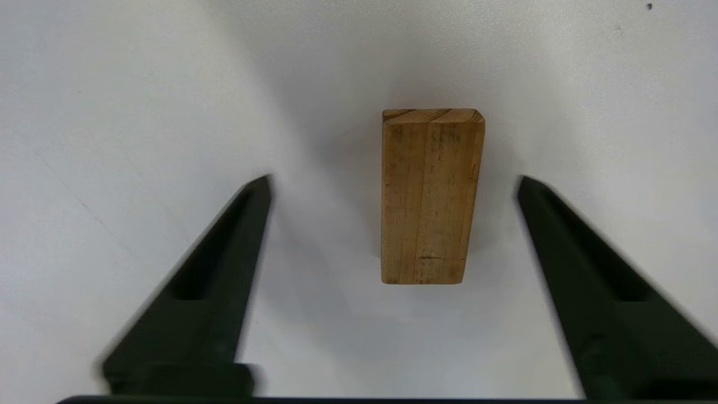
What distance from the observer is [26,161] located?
0.150 m

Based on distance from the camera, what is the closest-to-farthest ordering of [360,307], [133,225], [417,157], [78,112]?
[417,157] → [78,112] → [133,225] → [360,307]

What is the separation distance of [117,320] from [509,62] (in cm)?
22.3

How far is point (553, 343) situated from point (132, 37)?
0.805 ft

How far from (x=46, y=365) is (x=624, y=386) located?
0.271 metres

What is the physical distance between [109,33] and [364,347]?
0.182 meters

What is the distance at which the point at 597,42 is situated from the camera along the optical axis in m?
0.132

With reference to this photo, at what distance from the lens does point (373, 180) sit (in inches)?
6.12

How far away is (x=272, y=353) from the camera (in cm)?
20.1

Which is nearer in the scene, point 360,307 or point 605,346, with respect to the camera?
point 605,346

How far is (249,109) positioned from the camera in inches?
5.56

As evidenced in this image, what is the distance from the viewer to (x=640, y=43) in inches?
5.20

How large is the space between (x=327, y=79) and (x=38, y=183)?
0.435 feet

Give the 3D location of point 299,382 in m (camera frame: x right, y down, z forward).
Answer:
(-0.036, 0.105, 0.213)

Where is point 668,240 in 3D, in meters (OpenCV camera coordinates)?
(0.147, 0.017, 0.171)

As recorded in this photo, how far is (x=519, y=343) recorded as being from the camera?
0.658 ft

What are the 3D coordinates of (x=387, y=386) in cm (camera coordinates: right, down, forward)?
(1.7, 10.9, 21.6)

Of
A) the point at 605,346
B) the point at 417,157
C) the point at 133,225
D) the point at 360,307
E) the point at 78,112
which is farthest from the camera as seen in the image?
the point at 360,307

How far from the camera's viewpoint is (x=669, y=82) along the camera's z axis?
13.8 centimetres

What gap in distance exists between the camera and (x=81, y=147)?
0.147 metres

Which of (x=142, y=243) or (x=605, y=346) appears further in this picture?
(x=142, y=243)

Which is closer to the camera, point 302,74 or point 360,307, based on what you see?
point 302,74

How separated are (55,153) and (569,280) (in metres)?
0.194
